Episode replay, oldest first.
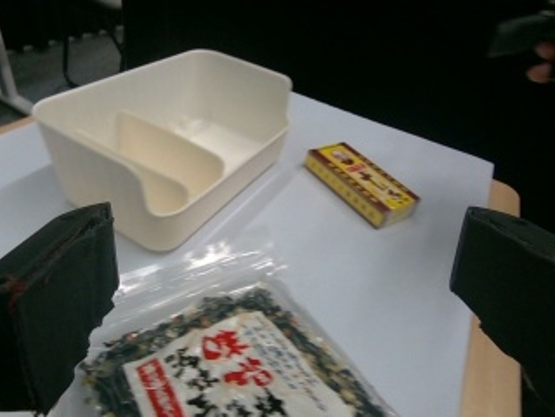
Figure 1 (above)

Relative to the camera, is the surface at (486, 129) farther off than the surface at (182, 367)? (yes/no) Yes.
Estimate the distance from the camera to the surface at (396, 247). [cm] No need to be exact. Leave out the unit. 37
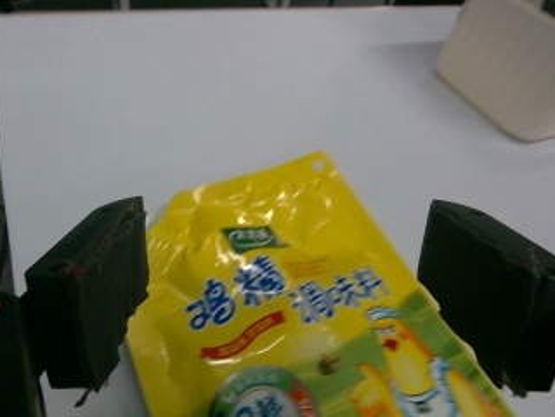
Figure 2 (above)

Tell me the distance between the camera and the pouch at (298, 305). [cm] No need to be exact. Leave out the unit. 17
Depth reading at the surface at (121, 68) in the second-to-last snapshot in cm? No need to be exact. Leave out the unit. 160
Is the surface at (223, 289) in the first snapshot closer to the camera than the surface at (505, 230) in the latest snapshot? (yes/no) No.
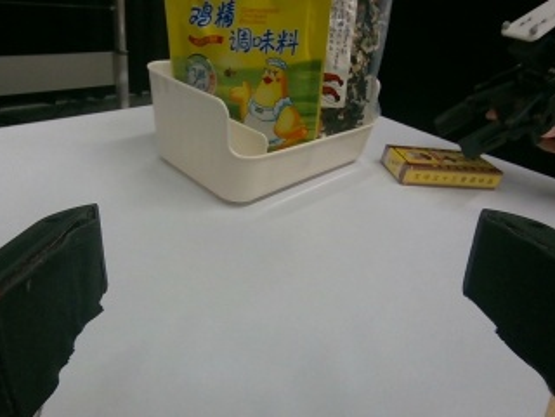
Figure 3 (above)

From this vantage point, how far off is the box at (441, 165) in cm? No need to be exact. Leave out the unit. 43
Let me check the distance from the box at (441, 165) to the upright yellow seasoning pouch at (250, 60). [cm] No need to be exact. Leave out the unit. 25
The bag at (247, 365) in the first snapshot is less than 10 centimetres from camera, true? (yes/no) No.
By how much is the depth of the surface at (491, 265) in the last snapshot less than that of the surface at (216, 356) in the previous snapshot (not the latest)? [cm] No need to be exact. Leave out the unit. 7
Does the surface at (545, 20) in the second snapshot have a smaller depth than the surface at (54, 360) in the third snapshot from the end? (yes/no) No.
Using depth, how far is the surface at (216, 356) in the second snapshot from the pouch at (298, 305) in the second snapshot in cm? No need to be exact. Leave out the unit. 4
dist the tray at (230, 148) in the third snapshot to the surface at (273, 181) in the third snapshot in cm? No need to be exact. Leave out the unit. 6
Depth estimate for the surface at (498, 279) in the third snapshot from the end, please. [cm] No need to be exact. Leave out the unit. 8
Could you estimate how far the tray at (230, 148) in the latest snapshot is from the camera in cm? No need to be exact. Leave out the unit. 29
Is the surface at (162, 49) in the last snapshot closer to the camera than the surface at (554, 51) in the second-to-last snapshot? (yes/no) No.
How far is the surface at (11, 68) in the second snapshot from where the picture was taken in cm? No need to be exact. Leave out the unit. 26
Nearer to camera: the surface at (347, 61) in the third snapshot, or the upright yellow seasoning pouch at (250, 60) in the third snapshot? upright yellow seasoning pouch at (250, 60) in the third snapshot
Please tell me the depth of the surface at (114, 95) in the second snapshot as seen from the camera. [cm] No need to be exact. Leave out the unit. 27
